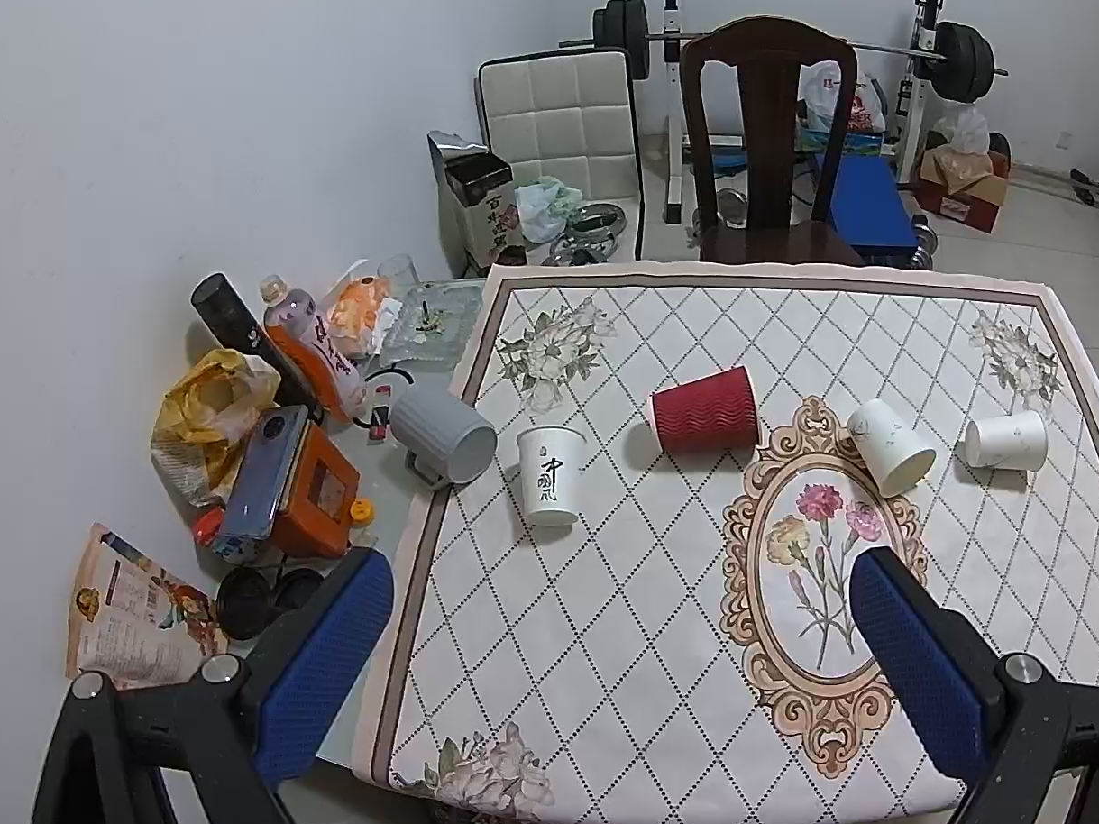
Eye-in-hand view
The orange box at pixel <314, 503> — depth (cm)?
I'd say 51.4 centimeters.
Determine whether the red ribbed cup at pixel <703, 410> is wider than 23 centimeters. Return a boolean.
False
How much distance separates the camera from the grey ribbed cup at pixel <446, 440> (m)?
The camera is 0.548 meters from the grey ribbed cup at pixel <446, 440>.
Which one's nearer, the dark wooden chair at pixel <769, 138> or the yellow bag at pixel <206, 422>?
Going with the yellow bag.
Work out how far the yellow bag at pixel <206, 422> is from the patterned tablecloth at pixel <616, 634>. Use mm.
Somewhere around 487 millimeters.
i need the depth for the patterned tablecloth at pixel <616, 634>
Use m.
The camera is 0.481 meters from the patterned tablecloth at pixel <616, 634>.
